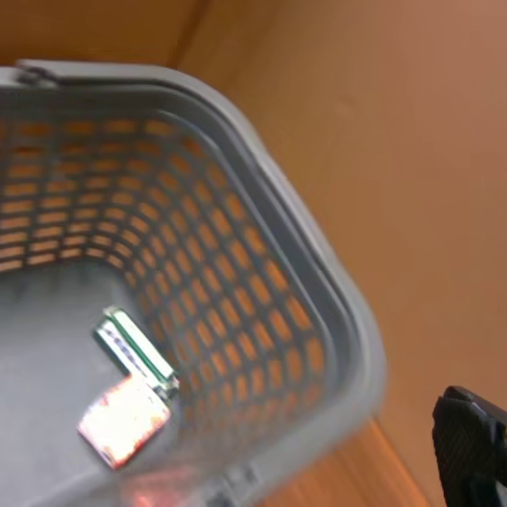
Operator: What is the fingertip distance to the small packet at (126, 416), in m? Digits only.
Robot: 0.368
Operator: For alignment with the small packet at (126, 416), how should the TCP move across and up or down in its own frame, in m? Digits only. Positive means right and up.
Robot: -0.073, -0.258
